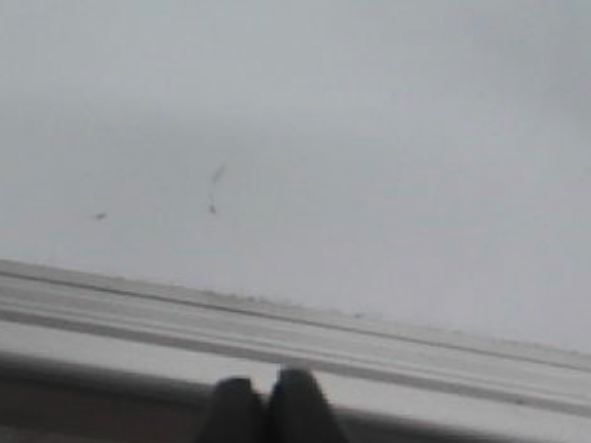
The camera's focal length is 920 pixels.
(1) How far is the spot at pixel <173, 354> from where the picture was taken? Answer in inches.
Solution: 7.0
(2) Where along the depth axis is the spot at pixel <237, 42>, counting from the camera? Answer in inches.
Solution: 7.6
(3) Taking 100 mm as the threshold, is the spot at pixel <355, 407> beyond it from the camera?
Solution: Yes
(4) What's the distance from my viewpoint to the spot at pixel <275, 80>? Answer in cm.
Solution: 19.2
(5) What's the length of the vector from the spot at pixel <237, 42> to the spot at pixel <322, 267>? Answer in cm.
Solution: 5.0
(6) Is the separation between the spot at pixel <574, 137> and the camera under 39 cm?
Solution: Yes
